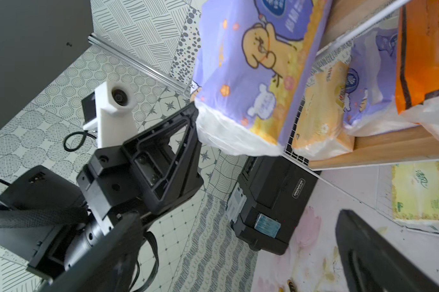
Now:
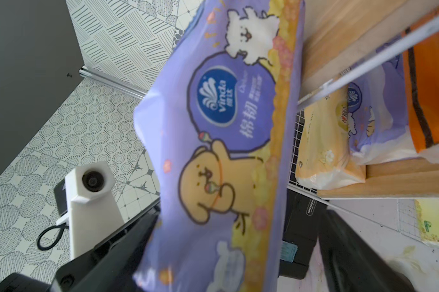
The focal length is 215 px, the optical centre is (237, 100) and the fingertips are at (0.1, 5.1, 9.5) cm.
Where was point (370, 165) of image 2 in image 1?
[359, 137]
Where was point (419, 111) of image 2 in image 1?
[404, 82]
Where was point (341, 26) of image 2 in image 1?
out of view
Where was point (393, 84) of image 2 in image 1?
[386, 68]
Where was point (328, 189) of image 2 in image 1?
[319, 159]
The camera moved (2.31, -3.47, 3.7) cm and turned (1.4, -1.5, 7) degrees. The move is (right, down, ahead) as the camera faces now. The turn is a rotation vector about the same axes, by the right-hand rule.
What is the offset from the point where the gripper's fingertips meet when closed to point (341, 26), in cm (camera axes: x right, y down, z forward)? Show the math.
In image 1: out of view, so can't triangulate
Depth ~ 9.1 cm
Right of the camera ~ 4.4 cm
Down from the camera ~ -2.9 cm
From the fingertips = (right, down, depth) - fingertips = (4.4, -2.9, 9.1) - (0.1, 5.1, 9.5) = (4.3, -8.0, -0.4) cm
Between the fingers? no
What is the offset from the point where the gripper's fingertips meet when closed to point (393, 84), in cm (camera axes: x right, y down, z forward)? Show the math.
In image 1: (386, 68)
Lens distortion: small
Corrected for the turn = (386, 68) rotated by (-1.4, 1.5, -7) degrees = (389, 54)
Parallax in y = 54 - 84 = -30 px
Pixels from centre = 54 - 100 = -46 px
Depth = (focal length * move down - pixels from centre * move ahead) / parallax = (215 * (-3.47) - (-46) * 3.7) / (-30) = (-746.05 - (-170.2)) / (-30) = -575.85 / (-30) = 19.2 cm
Right of the camera = (x - centre x) * depth / focal length = (393 - 237) * 19.2 / 215 = 13.9 cm
Down from the camera = (y - centre y) * depth / focal length = (84 - 100) * 19.2 / 215 = -1.4 cm
From the fingertips = (right, down, depth) - fingertips = (13.9, -1.4, 19.2) - (0.1, 5.1, 9.5) = (13.8, -6.5, 9.7) cm
Between the fingers? no
